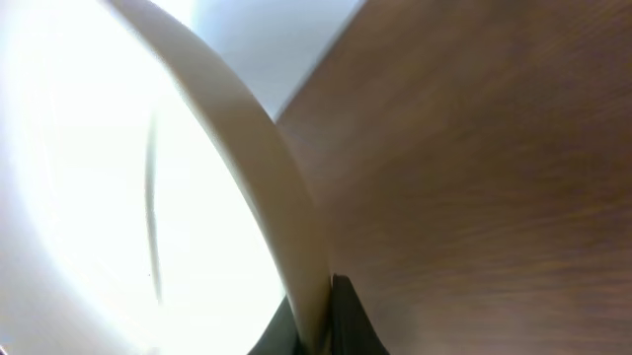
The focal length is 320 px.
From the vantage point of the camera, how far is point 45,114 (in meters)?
0.13

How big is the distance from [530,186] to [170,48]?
0.545 ft

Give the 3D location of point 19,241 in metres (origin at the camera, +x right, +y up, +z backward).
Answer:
(-0.140, -0.031, -0.151)

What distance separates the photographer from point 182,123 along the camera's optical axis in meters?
0.11

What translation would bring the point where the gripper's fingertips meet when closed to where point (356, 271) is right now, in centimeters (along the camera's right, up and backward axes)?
(3.8, -4.7, -17.9)

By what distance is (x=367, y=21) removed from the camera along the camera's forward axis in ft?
0.90

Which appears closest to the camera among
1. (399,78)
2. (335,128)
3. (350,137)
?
(399,78)

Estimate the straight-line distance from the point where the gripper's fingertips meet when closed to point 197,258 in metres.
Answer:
0.07

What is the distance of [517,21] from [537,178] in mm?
82

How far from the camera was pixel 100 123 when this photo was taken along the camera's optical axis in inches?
5.03

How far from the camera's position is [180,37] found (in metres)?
0.08

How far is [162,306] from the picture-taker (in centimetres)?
15.5

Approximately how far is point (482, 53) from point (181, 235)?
0.608ft

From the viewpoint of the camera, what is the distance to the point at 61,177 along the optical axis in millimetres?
143

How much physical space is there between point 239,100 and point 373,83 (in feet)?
0.67

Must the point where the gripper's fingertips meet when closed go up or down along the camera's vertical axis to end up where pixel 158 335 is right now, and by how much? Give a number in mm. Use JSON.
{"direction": "down", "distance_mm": 45}

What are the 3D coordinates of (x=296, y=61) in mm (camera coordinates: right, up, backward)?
(-18, 124, -345)

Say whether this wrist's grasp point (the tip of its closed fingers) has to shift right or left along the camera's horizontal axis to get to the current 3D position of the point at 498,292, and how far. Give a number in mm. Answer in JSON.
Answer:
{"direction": "right", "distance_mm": 98}

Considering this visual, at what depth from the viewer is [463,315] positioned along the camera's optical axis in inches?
7.28

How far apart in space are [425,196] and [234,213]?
0.14m

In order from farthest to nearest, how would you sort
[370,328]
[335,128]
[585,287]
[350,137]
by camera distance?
[335,128] → [350,137] → [585,287] → [370,328]

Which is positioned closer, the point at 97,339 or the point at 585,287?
the point at 585,287

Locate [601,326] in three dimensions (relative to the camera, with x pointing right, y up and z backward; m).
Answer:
(0.119, -0.062, -0.131)

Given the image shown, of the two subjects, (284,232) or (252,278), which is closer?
(284,232)

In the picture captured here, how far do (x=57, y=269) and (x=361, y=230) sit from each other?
7.98 inches

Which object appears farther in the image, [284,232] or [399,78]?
[399,78]

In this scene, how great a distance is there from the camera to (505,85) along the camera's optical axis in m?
0.17
